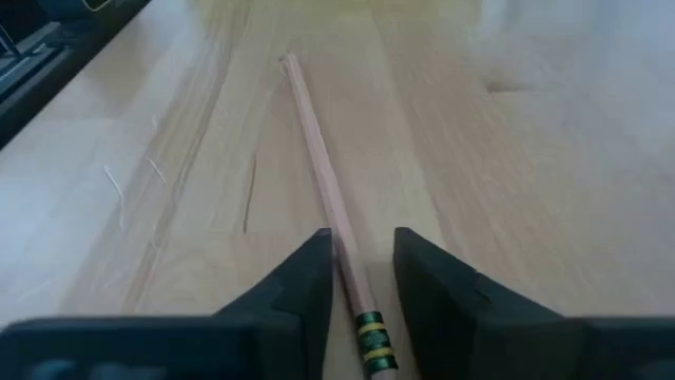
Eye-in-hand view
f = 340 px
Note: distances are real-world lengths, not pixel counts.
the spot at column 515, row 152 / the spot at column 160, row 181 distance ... 5.7 inches
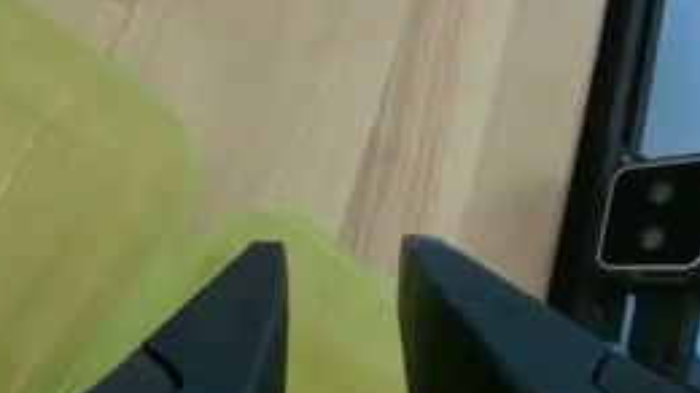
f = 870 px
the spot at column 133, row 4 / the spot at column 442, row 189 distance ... 5.3 inches
